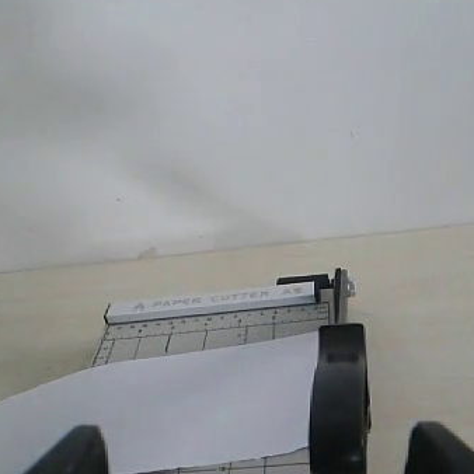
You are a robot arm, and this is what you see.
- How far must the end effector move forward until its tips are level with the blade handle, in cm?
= 9.6
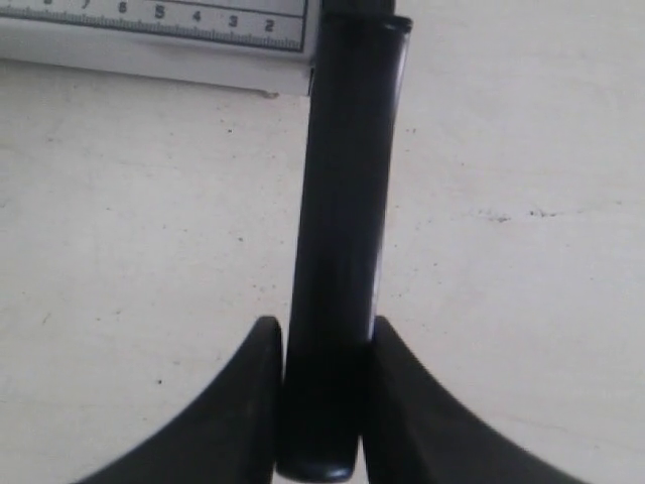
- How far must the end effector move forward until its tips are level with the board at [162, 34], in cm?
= 5.5
